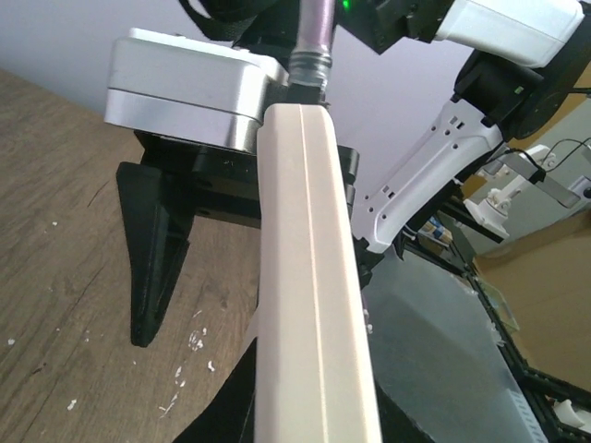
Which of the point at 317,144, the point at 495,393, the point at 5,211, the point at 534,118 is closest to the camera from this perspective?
the point at 317,144

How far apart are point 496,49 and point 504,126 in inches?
4.05

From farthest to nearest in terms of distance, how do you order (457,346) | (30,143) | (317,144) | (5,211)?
(457,346)
(30,143)
(5,211)
(317,144)

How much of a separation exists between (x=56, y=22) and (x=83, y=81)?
95 millimetres

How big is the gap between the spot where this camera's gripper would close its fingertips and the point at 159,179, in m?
0.100

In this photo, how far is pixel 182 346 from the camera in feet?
1.288

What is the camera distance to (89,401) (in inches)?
12.15

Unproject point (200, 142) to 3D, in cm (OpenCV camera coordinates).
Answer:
(-2.7, -2.2, 9.8)

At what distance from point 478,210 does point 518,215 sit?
2441mm

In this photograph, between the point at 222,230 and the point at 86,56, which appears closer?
the point at 222,230

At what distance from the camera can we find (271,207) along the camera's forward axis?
0.241 ft

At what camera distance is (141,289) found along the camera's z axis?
0.511 feet

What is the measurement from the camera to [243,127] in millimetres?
97

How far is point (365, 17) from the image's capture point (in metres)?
0.192

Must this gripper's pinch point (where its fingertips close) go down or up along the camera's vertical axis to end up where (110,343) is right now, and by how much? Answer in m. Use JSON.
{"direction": "down", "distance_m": 0.083}

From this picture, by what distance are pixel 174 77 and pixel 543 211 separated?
3.945 meters

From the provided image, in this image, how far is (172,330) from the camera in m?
0.400

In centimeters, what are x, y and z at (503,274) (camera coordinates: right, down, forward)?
(194.8, 47.5, 341.9)

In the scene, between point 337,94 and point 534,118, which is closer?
point 534,118

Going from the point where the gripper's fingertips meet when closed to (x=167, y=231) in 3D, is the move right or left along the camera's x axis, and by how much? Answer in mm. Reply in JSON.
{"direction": "left", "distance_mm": 63}

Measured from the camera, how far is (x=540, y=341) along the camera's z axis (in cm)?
283.1

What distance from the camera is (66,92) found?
66.3cm

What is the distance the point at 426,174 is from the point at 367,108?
13.02 inches

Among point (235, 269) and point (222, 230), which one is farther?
point (222, 230)

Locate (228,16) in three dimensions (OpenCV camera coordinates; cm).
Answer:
(-3.3, -9.8, 16.9)

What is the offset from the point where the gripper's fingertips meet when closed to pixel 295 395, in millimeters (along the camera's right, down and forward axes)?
(-1, -10, -43)

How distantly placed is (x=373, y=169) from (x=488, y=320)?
0.445 metres
